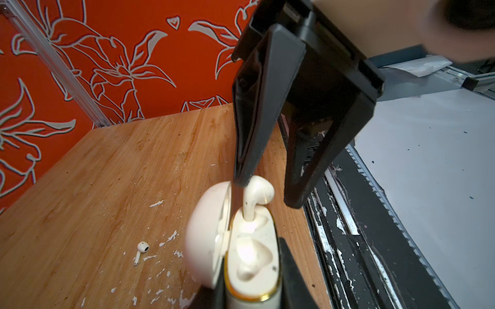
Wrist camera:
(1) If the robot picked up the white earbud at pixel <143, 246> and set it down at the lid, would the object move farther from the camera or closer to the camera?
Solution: closer
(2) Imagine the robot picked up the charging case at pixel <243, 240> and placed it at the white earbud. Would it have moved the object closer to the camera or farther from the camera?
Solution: farther
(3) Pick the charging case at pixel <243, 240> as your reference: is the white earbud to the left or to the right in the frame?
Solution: left
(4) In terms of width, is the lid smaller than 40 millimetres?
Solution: Yes.
